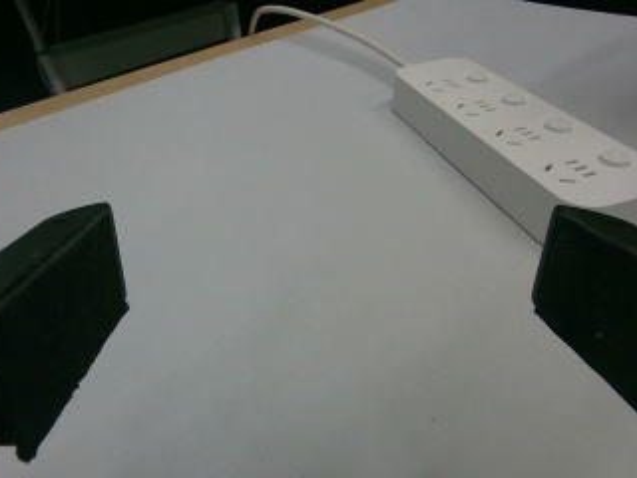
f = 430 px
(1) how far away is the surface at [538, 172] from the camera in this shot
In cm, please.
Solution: 23.9 cm.
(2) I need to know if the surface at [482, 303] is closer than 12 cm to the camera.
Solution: No.
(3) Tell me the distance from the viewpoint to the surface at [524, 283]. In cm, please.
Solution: 22.1 cm.
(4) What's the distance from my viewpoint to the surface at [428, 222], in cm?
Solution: 26.2 cm.
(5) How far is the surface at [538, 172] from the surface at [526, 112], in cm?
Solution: 7.3 cm.
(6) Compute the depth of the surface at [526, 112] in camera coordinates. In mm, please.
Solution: 292 mm.
